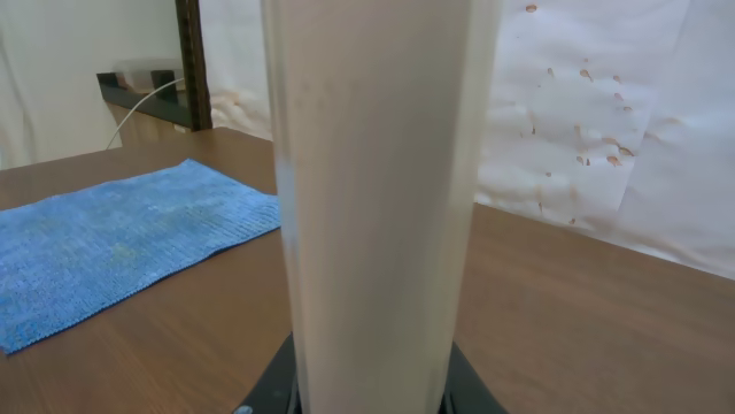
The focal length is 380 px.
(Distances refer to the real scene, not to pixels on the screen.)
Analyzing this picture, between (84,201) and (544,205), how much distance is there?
0.612 m

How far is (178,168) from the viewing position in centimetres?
62.4

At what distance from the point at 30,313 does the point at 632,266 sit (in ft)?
1.885

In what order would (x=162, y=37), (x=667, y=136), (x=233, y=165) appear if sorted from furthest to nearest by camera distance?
1. (x=162, y=37)
2. (x=233, y=165)
3. (x=667, y=136)

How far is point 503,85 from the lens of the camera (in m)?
0.468

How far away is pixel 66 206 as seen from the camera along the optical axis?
1.631ft

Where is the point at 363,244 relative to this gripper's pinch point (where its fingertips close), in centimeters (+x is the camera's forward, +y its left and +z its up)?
(-4.7, 0.1, 2.6)

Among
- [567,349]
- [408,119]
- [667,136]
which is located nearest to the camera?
[408,119]

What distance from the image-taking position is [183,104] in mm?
1058

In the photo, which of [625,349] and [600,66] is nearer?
[625,349]

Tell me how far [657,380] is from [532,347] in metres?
0.085

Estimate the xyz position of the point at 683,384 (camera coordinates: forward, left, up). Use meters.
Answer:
(0.266, -0.227, -0.125)

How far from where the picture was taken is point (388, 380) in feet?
0.198

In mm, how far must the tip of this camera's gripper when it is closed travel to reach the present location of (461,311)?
256

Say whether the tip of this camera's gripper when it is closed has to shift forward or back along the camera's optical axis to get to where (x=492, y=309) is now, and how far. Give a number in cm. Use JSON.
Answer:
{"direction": "forward", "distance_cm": 23.4}

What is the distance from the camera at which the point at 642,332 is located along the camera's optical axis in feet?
1.018

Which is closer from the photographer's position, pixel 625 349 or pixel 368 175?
pixel 368 175

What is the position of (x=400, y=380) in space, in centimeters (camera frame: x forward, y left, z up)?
(6.1, -0.6, -2.8)

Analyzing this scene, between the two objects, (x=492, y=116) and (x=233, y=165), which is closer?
(x=492, y=116)

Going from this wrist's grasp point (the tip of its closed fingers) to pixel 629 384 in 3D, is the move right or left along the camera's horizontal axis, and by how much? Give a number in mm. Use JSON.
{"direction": "right", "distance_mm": 188}

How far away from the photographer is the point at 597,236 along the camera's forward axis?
447 millimetres

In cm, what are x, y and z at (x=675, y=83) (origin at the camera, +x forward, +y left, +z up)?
(36.6, -30.5, 12.4)

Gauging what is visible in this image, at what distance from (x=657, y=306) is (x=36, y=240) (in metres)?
0.643

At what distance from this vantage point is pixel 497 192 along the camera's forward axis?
0.512 meters

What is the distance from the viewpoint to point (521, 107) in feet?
1.513

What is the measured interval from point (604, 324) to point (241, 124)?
30.47 inches

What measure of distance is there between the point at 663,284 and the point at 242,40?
0.795m
